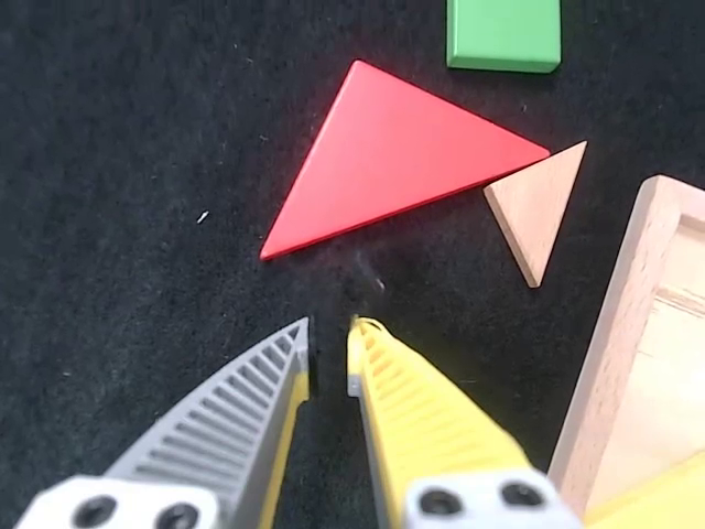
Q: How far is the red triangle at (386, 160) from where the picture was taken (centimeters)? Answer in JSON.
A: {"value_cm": 14.8}
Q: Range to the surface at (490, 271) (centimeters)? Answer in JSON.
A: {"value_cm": 15.6}
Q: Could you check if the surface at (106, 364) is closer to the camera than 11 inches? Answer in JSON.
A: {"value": true}
